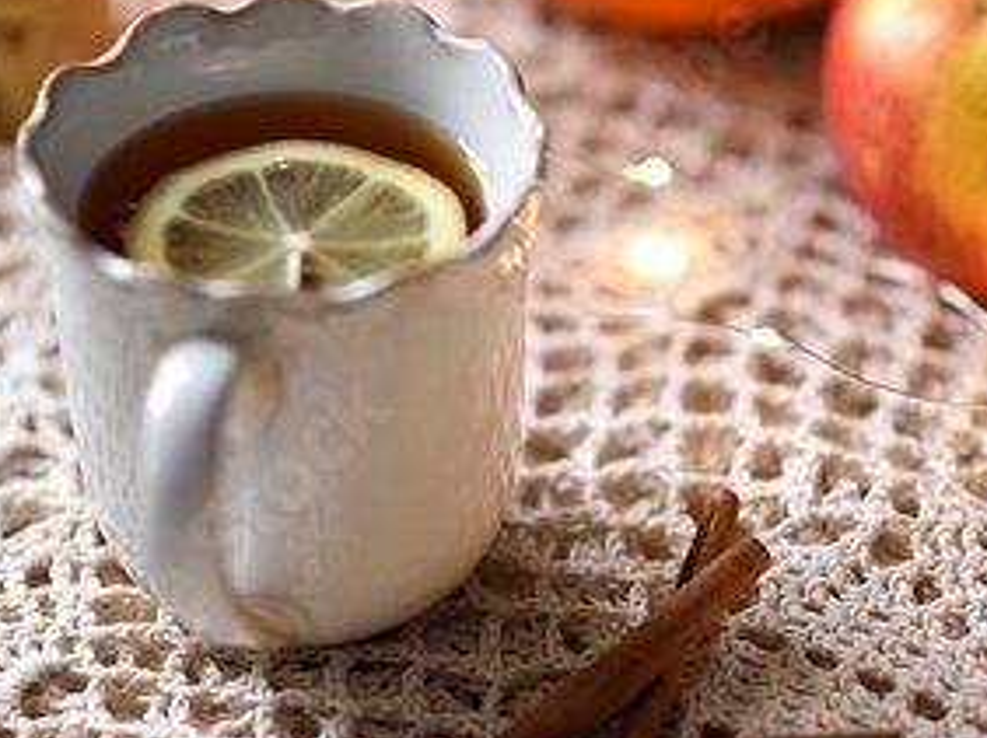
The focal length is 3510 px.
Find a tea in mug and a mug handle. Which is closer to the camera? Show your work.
Tea in mug: at (271, 127), depth ≈ 60.8 cm
Mug handle: at (194, 498), depth ≈ 54.4 cm
Comparison: 54.4 < 60.8
Closer: mug handle
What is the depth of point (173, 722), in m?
0.59
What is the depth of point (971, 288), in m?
0.68
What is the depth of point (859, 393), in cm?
66.2
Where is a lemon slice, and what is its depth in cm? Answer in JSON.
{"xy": [295, 218], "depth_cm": 58.1}
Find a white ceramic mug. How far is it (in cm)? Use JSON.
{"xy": [292, 382], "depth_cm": 55.1}
